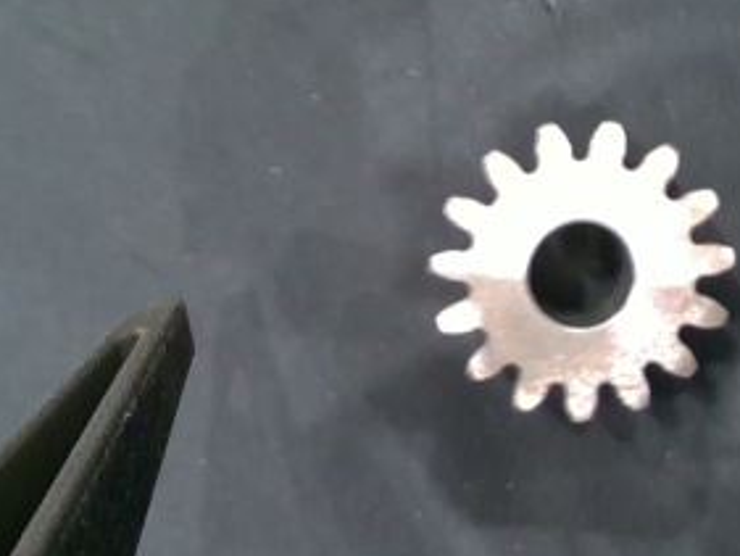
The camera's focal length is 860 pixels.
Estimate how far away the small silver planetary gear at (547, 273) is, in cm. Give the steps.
Actual span ≈ 4.0 cm
Opposite edges: (444, 278), (733, 265)
Apparent span = √((733 − 444)² + (278 − 265)²) = 289 px
Distance = focal length × actual span / apparent span = 860 × 4.0 / 289 = 11.9 cm
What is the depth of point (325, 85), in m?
0.140
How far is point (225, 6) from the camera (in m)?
0.139
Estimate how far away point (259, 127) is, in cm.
14.2
